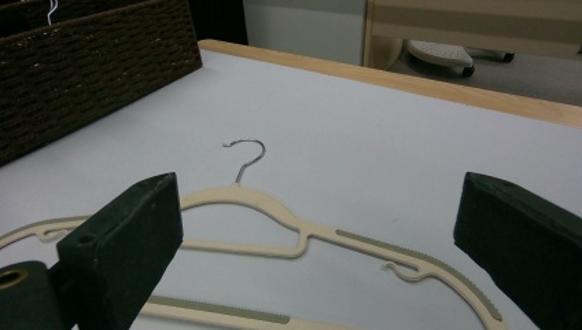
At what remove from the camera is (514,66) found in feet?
5.67

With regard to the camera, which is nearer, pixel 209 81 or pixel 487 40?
pixel 209 81

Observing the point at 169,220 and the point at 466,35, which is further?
the point at 466,35

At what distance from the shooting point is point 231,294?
0.21 m

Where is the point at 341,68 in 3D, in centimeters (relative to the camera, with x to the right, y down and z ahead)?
(9.0, -17.2, 53.1)

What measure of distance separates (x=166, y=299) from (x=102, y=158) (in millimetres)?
217

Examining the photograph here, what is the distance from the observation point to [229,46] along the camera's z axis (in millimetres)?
645

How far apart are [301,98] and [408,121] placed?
0.15 m

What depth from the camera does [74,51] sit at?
1.210 feet

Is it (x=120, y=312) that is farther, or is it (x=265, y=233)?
(x=265, y=233)

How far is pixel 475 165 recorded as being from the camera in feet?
0.96

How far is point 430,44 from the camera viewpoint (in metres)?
1.78

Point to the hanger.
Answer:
(275, 212)

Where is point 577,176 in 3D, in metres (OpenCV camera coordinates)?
(0.262, 0.011, 0.271)

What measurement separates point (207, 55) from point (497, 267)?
1.949 ft

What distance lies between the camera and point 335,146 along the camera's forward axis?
0.33 m

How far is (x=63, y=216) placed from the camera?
28.3cm

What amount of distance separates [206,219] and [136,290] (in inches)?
8.05
